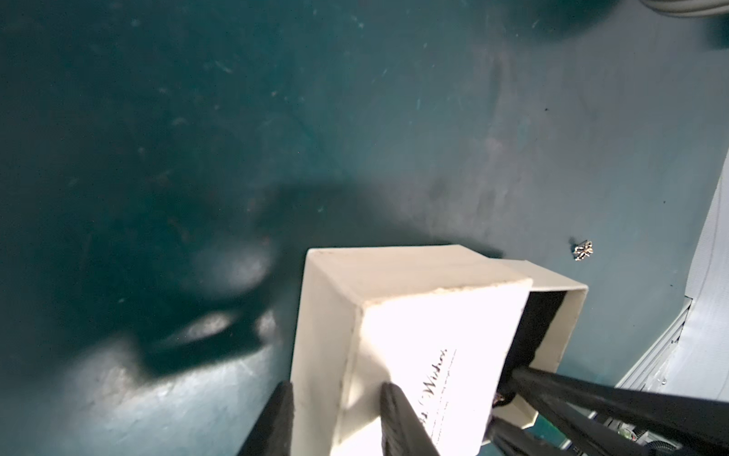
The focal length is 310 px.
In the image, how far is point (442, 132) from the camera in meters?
0.125

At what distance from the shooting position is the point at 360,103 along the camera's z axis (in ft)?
0.330

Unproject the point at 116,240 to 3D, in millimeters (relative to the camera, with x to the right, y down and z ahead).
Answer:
(-62, 3, 71)

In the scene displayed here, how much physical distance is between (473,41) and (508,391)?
0.180m

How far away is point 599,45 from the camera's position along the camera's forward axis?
0.176 meters

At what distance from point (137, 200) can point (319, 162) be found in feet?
0.165

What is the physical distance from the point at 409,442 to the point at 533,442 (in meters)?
0.121

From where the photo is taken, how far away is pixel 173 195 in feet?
0.248

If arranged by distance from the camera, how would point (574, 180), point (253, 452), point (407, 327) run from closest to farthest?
point (253, 452) → point (407, 327) → point (574, 180)

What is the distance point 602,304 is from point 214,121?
33.5cm

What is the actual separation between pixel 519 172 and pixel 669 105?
17.9 centimetres

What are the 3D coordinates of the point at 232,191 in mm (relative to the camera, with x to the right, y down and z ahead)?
(-37, -10, 83)

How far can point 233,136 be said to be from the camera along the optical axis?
8.1 centimetres

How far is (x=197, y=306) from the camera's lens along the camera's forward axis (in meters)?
0.086

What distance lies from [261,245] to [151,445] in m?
0.067

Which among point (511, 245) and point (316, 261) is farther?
point (511, 245)

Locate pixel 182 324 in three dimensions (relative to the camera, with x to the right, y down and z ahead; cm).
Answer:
(-5.3, 2.6, 8.5)

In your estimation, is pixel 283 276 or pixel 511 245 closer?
pixel 283 276

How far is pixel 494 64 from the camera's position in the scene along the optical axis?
0.133 metres

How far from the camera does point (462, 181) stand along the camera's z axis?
0.456 ft

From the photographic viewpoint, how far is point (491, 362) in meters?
0.120

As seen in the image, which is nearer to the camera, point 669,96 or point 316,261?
point 316,261

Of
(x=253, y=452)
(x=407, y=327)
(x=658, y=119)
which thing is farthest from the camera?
(x=658, y=119)
